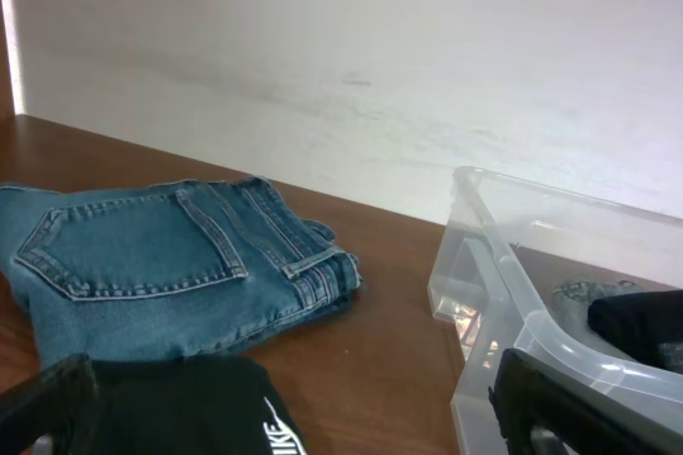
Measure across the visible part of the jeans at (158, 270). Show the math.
True size ≈ 26.6 cm
Edges: (3, 274), (357, 267)
Size in pixels = √((357 − 3)² + (274 − 267)²) = 354 px
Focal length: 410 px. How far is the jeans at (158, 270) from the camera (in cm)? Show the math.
Distance from the camera = focal length × true size / size in pixels = 410 × 26.6 / 354 = 30.8 cm
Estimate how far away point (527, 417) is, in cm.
8.3
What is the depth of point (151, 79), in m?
0.61
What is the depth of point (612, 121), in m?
0.52
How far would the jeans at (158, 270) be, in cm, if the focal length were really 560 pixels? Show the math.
Distance from the camera = focal length × true size / size in pixels = 560 × 26.6 / 354 = 42.1 cm
